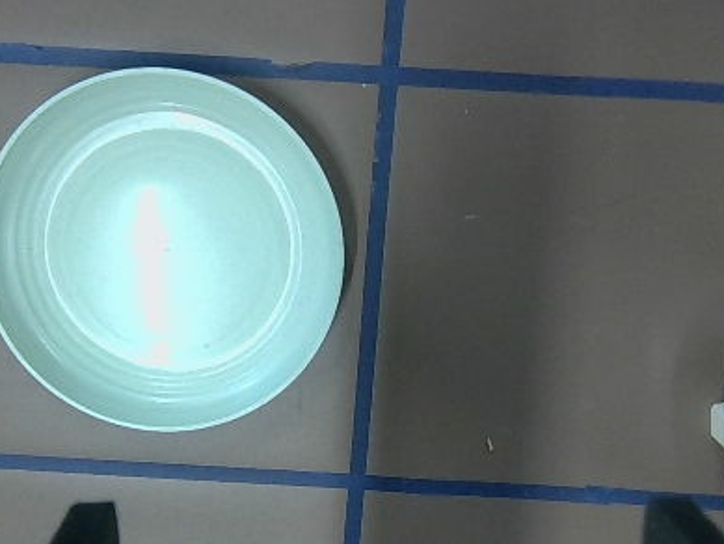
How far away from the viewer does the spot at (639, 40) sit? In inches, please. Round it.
19 in

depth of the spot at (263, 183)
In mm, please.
478 mm

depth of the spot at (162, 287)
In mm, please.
484 mm

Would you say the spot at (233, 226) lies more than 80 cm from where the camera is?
nope

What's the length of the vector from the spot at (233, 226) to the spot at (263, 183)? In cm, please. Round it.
3 cm

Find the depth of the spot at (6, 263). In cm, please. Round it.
47 cm

